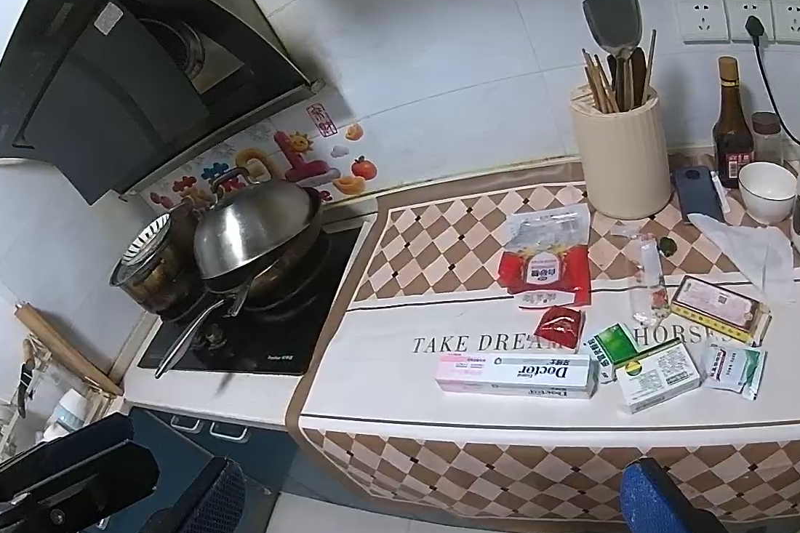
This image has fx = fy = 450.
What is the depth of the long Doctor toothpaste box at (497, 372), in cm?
62.8
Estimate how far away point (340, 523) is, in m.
1.478
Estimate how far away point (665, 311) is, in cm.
58.5
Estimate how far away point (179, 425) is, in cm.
106.2
